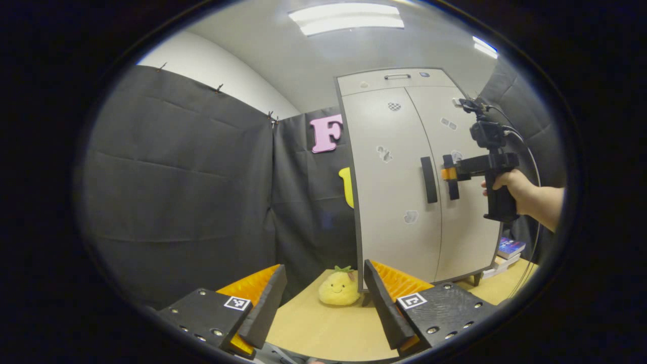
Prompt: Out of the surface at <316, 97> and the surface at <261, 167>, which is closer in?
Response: the surface at <261, 167>

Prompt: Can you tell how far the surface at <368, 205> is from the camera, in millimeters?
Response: approximately 503 mm

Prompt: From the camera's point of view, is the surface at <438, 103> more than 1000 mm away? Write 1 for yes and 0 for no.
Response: 0

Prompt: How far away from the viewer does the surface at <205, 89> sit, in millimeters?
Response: approximately 675 mm

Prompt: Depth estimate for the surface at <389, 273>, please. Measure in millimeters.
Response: approximately 110 mm

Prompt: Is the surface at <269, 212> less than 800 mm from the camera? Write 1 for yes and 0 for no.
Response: 0

